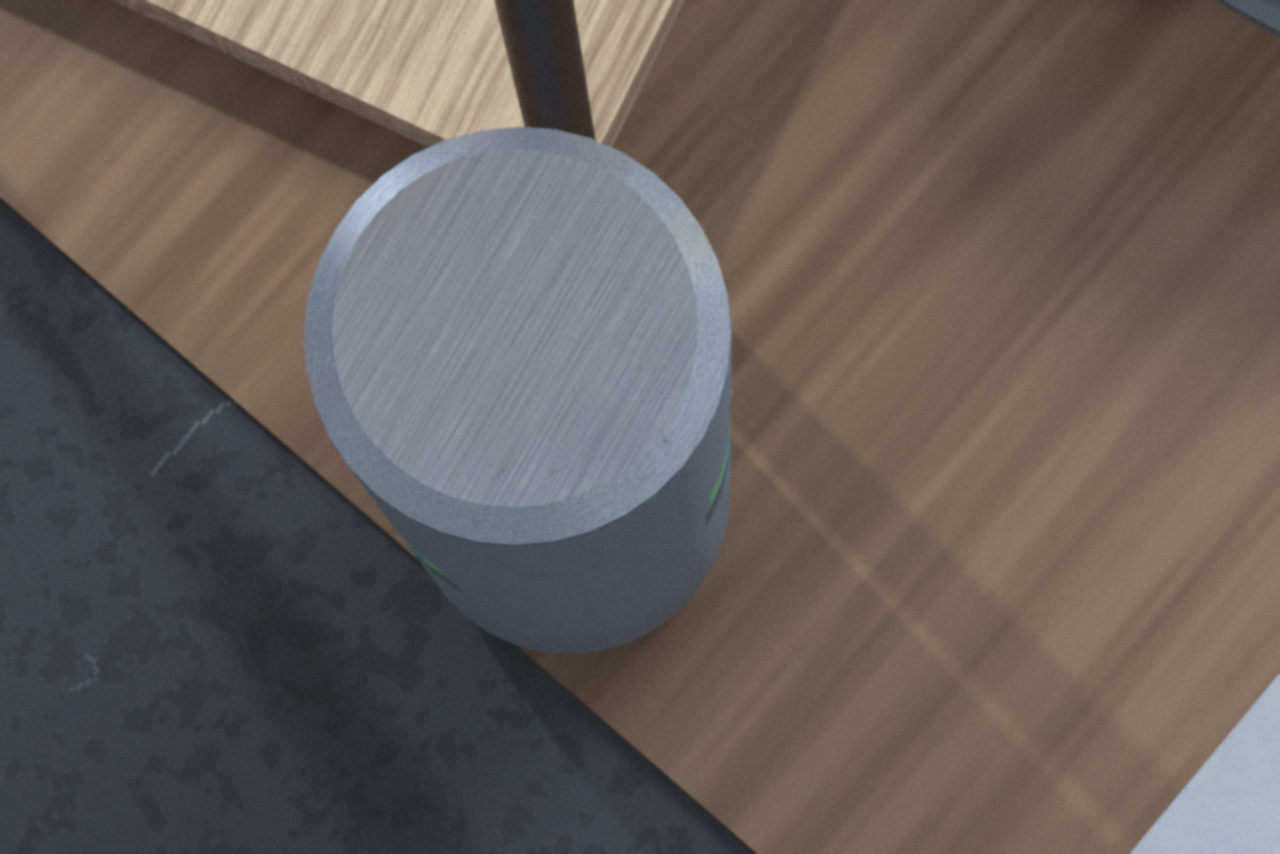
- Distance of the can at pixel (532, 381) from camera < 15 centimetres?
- No
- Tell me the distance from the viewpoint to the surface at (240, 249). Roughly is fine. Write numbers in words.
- Fifty centimetres
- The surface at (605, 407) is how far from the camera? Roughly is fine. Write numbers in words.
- Thirty-six centimetres
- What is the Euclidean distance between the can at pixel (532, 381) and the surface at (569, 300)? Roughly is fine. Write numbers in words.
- One centimetre
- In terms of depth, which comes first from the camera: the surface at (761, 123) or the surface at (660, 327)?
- The surface at (660, 327)
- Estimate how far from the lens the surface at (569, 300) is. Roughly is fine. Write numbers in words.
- Thirty-six centimetres
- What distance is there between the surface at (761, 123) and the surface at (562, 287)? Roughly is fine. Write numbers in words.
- Fifteen centimetres
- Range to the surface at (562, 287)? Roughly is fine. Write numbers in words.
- Thirty-six centimetres
